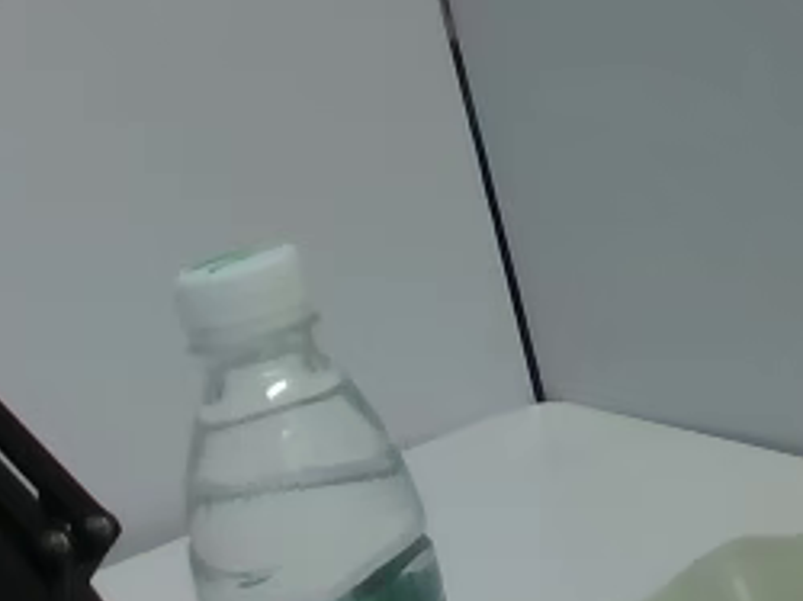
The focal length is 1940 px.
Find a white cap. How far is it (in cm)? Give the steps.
Position in the image: (239, 297)
Edges: (182, 311), (304, 281)
Span in the image = √((304 − 182)² + (311 − 281)²) = 126 px
Physical span ≈ 3.0 cm
Distance = focal length × physical span / span in the image = 1940 × 3.0 / 126 = 46.2 cm
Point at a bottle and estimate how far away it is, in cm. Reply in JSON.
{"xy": [319, 580], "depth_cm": 46.8}
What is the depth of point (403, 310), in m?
0.94
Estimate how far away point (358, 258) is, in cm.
92.4
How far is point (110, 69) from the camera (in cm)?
86.8
